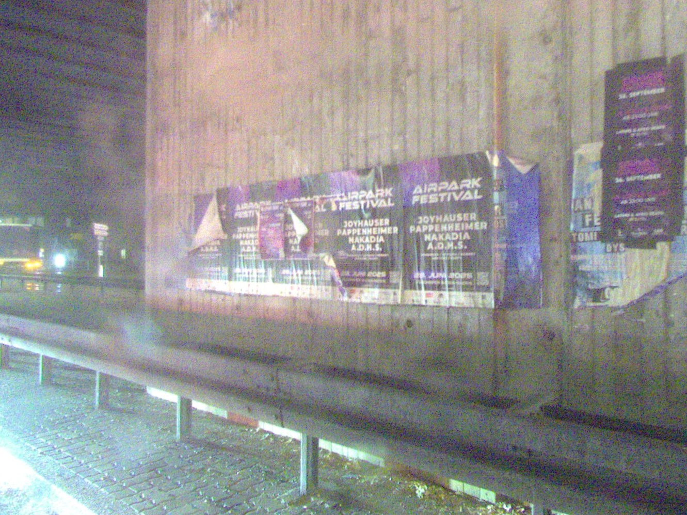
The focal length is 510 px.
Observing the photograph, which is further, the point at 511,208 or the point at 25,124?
the point at 25,124

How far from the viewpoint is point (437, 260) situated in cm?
295

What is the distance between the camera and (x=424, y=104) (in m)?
3.04

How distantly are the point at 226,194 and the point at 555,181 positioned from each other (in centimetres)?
268

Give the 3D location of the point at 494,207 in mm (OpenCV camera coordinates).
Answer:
(810, -261, 2741)

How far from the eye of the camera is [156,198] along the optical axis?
195 inches

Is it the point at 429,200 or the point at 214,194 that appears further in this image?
the point at 214,194

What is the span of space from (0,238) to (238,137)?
48.7m

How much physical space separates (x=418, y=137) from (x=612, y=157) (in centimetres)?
109

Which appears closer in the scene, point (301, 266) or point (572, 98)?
point (572, 98)

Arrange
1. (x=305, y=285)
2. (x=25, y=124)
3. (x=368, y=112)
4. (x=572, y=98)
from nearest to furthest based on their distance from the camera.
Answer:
(x=572, y=98)
(x=368, y=112)
(x=305, y=285)
(x=25, y=124)

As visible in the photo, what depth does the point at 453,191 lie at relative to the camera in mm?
2922

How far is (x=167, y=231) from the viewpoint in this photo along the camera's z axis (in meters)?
4.81

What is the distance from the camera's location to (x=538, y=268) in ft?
8.61

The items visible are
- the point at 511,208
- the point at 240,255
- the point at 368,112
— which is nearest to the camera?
the point at 511,208

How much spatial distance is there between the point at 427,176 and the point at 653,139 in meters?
1.16

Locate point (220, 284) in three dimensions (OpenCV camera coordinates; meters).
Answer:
(-1.02, 0.21, 4.29)

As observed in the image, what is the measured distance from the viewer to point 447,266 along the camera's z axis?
2929 millimetres

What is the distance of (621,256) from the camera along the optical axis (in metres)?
2.34

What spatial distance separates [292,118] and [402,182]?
1107mm

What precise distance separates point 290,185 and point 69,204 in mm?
62673

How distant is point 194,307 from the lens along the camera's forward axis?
451 cm

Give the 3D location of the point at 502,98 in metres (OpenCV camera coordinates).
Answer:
(0.84, -0.82, 2.70)
